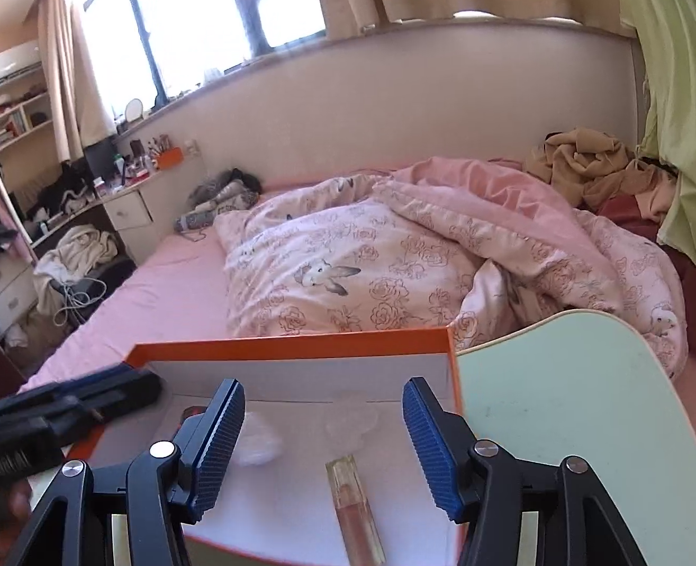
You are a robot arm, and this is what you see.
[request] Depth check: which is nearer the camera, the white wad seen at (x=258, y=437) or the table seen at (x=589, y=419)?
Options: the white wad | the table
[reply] the table
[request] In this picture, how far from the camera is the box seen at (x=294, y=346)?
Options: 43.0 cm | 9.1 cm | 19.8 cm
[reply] 19.8 cm
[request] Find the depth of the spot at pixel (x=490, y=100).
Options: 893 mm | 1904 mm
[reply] 893 mm
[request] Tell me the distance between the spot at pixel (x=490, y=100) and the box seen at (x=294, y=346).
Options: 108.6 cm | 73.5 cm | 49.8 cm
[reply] 108.6 cm
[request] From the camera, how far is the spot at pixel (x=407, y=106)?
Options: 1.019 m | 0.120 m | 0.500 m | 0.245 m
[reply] 1.019 m
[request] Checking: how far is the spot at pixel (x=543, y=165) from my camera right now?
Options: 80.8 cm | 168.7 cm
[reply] 80.8 cm
